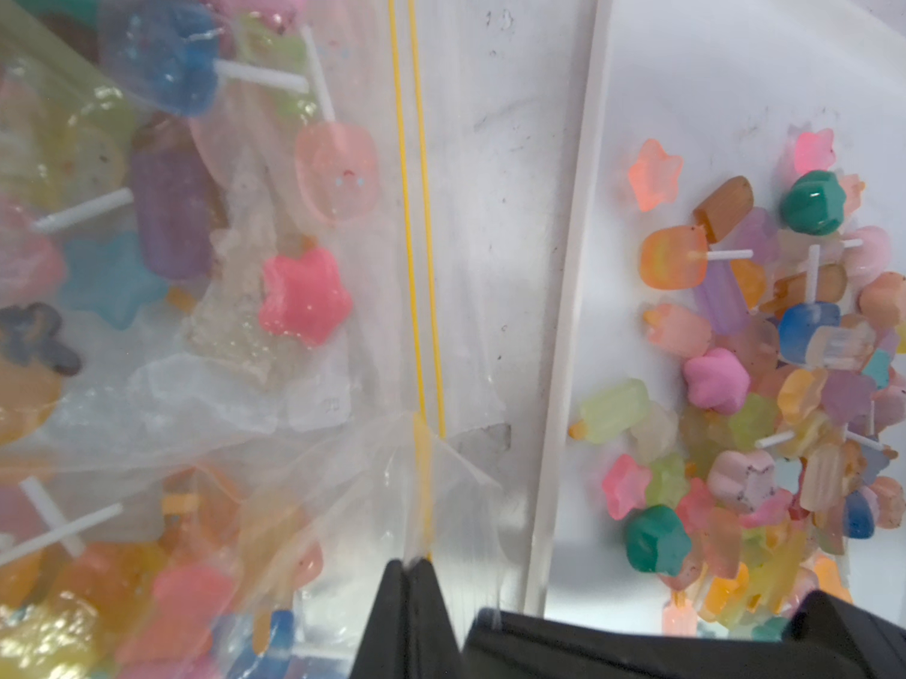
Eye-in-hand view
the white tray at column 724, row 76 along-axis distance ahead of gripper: 11.6 centimeters
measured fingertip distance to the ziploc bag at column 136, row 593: 6.4 centimeters
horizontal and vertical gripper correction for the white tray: right by 11.6 centimeters / up by 10.7 centimeters
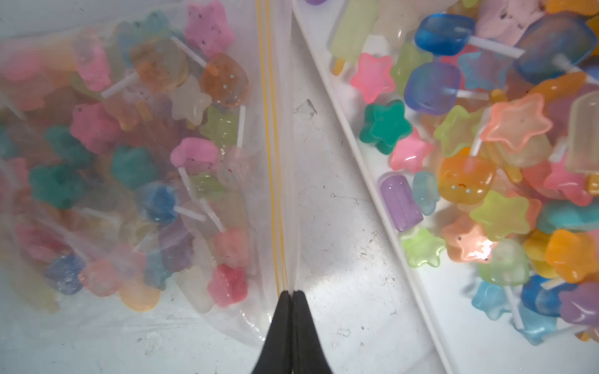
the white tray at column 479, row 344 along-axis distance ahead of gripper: 0.7 centimeters
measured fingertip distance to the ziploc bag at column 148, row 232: 9.1 centimeters
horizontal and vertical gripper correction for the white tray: right by 10.7 centimeters / down by 4.5 centimeters
